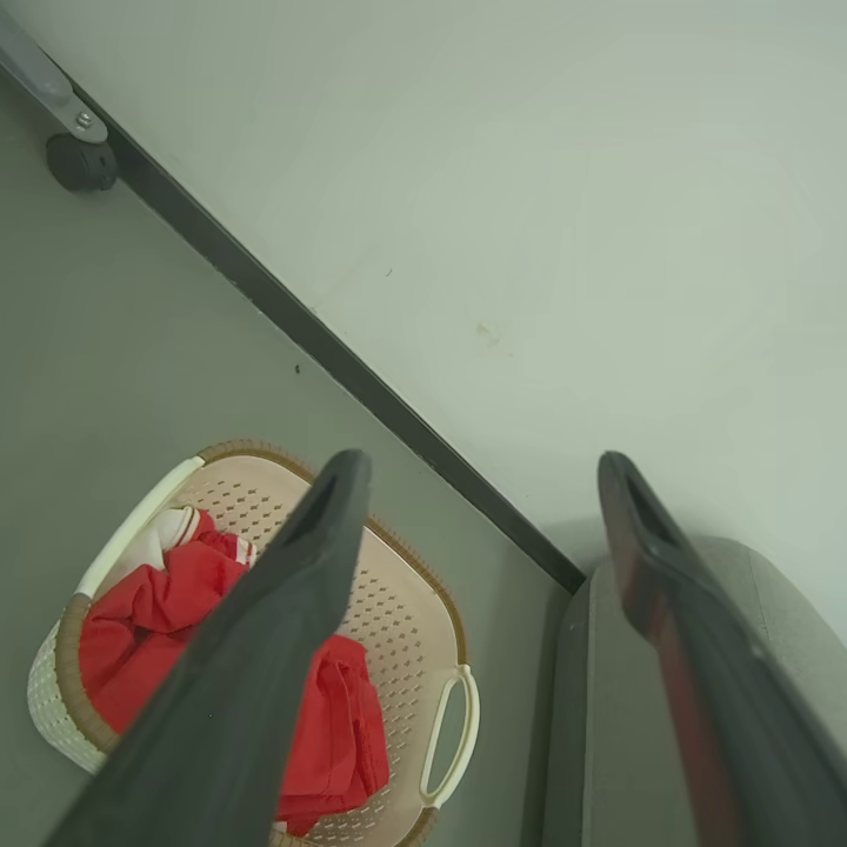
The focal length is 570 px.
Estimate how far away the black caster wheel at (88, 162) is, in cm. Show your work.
True size ≈ 6.2 cm
Edges: (47, 162), (115, 162)
Size in the image = 115 - 47 = 68 px
Distance from the camera = focal length × true size / size in the image = 570 × 6.2 / 68 = 52.0 cm
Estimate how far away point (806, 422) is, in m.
0.654
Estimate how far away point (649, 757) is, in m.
0.574
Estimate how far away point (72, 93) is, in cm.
52.3
